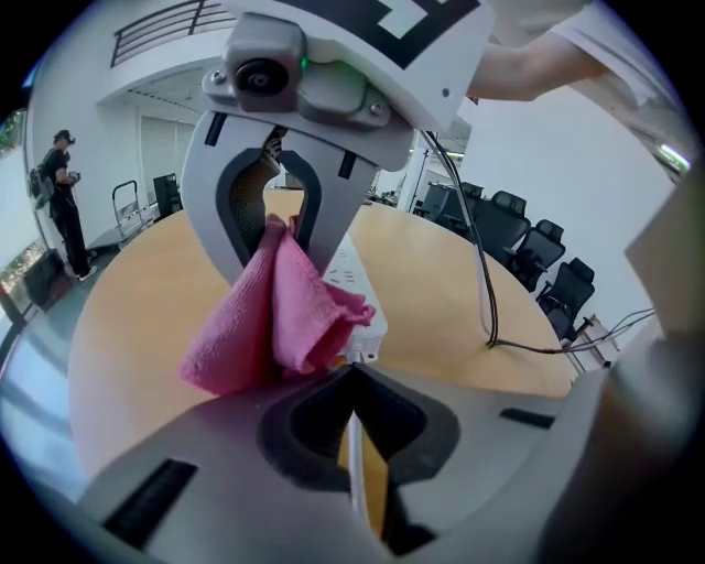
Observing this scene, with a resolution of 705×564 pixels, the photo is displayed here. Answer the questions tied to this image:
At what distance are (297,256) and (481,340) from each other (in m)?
0.238

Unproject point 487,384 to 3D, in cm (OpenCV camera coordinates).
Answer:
(14.3, 10.8, 13.1)

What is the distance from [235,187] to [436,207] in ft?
8.295

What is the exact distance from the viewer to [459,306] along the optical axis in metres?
0.228

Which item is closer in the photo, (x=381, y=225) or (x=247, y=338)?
(x=247, y=338)

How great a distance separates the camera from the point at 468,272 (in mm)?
337

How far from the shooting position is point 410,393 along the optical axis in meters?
0.053

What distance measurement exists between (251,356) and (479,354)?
22.7cm

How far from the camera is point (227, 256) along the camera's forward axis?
0.100 m

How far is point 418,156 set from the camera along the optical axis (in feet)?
6.962

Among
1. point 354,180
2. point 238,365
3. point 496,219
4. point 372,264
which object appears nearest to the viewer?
point 238,365

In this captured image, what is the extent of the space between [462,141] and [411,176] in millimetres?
2267

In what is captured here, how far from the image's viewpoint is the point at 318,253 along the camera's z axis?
11.4 centimetres

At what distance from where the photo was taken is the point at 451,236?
56.6 cm

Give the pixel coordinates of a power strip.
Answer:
(359, 288)

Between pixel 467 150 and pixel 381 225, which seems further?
pixel 467 150

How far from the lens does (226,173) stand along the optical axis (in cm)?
7.6

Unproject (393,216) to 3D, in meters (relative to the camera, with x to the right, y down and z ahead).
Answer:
(0.155, -0.245, 0.585)
